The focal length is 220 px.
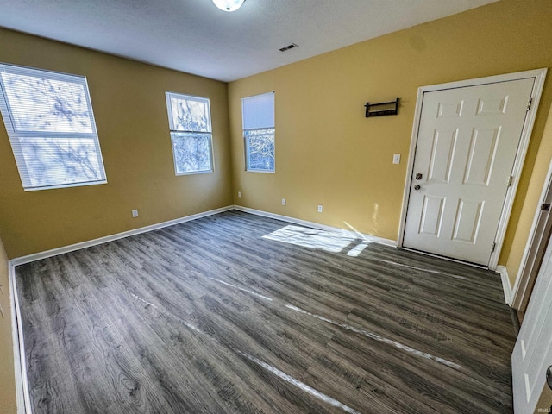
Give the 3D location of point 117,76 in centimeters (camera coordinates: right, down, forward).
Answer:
(-239, -197, 337)

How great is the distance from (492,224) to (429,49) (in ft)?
6.99

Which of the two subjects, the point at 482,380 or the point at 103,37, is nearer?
the point at 482,380

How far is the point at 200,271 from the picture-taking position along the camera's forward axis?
2.67 metres

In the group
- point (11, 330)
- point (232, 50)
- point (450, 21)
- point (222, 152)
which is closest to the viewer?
point (11, 330)

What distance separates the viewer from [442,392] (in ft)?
4.34

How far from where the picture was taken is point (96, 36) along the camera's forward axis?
2744mm

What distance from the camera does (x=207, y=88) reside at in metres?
4.50

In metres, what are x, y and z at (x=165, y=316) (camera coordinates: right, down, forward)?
(-0.96, 0.96, 1.95)

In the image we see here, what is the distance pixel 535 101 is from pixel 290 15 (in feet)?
8.42

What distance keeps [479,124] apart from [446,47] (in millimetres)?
937

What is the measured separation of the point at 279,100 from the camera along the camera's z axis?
4062mm

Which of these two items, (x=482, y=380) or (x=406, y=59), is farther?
(x=406, y=59)

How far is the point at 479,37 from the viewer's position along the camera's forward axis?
2.30m

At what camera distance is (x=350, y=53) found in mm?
3135

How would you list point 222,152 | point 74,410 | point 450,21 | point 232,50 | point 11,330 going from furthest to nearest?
point 222,152, point 232,50, point 450,21, point 11,330, point 74,410

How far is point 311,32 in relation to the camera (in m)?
2.72

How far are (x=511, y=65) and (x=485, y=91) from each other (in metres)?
0.26

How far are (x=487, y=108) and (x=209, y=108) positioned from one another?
14.3ft

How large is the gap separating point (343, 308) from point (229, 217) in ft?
10.6

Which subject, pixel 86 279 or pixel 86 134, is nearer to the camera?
pixel 86 279

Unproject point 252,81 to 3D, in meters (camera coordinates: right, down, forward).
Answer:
(-0.46, -2.44, 4.36)

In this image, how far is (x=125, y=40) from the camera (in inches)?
112
